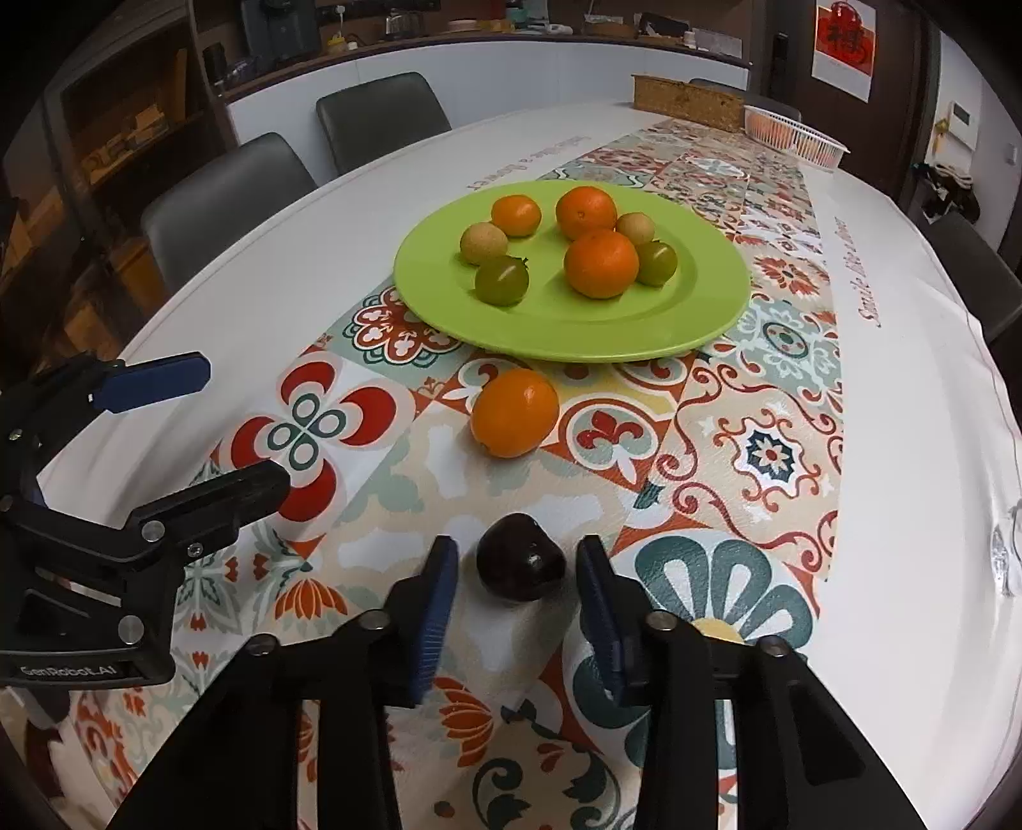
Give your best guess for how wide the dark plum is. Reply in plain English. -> Best guess: 2.6 centimetres.
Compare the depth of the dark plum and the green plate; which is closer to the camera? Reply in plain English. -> It looks like the dark plum is nearer.
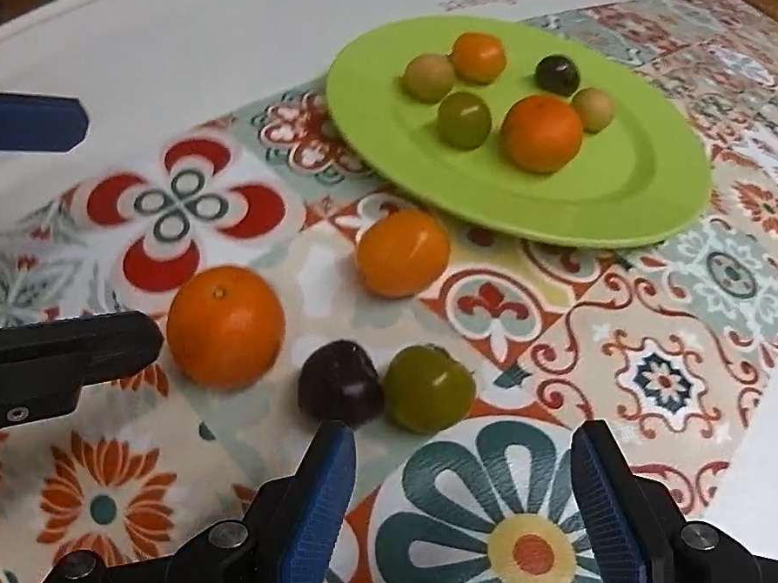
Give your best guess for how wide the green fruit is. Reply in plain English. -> Best guess: 2.9 centimetres.
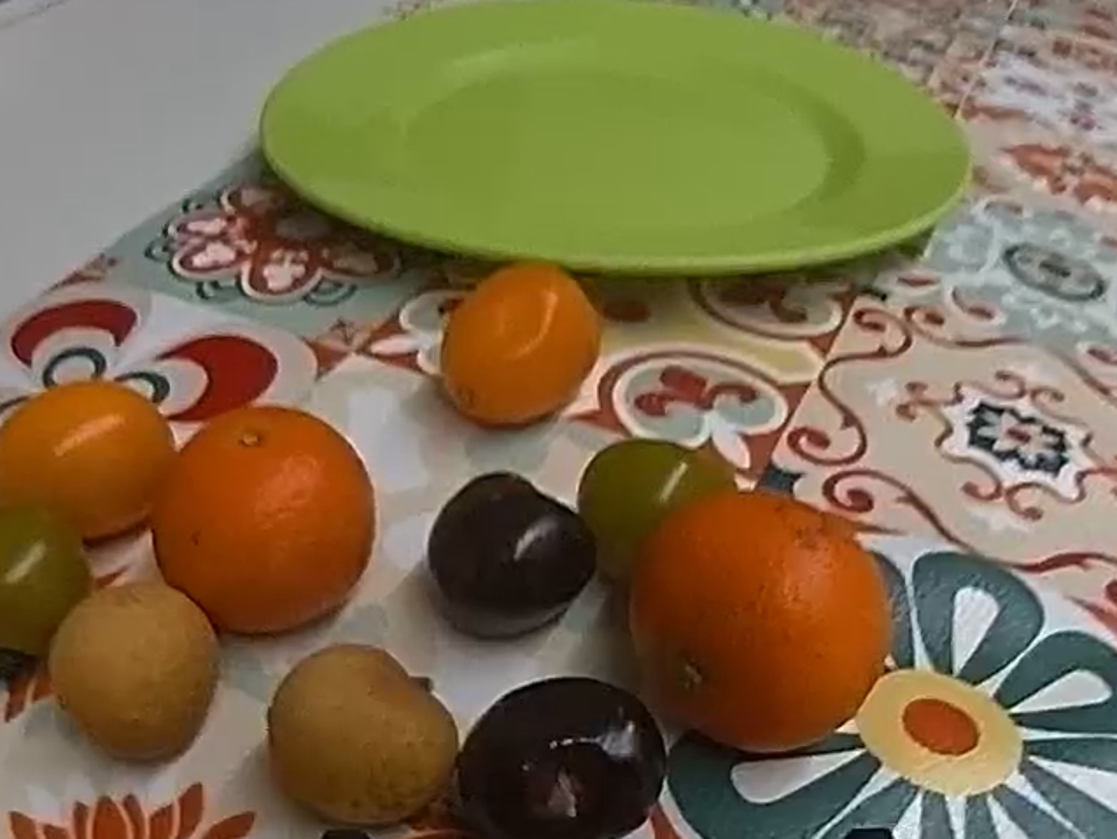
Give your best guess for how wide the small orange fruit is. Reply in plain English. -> Best guess: 3.6 centimetres.
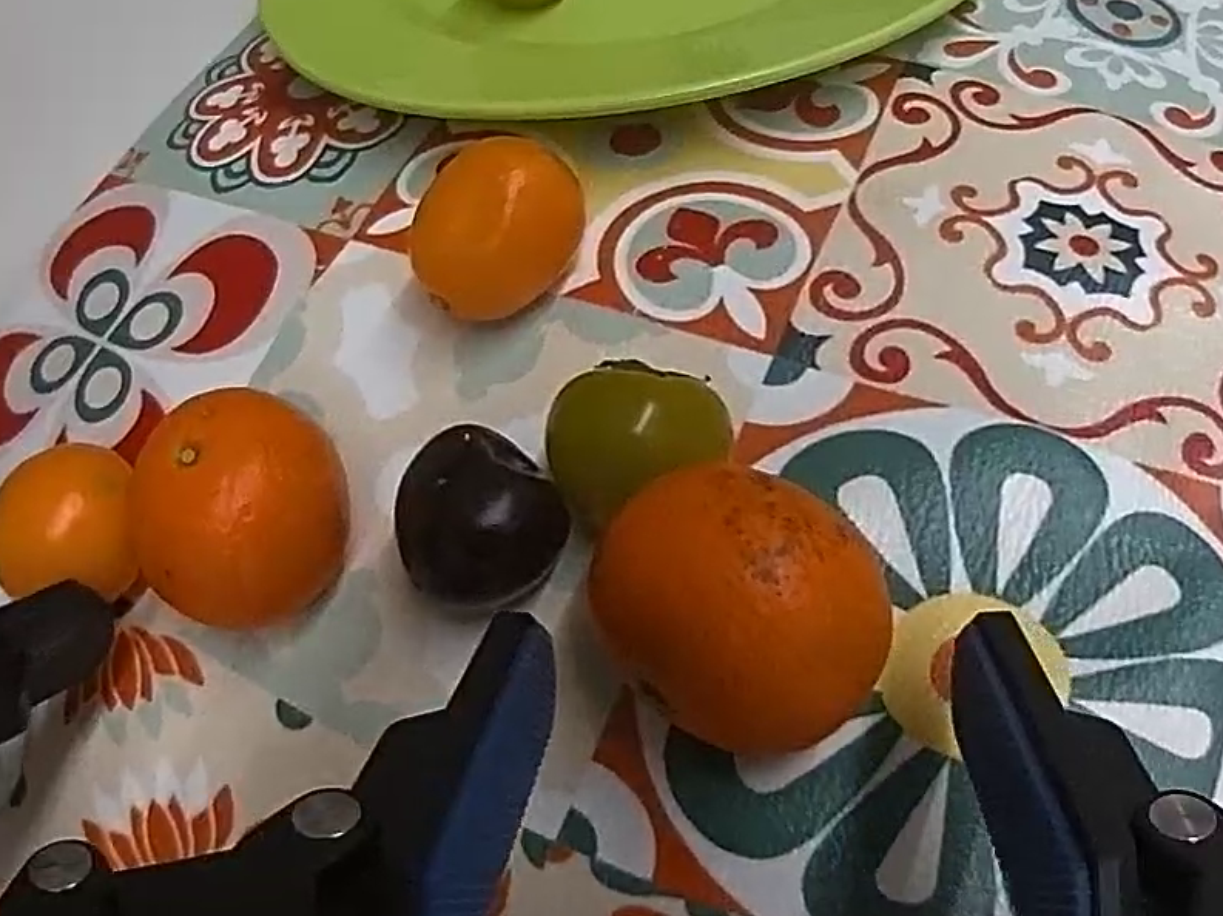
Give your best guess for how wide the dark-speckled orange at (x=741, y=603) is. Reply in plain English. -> Best guess: 4.0 centimetres.
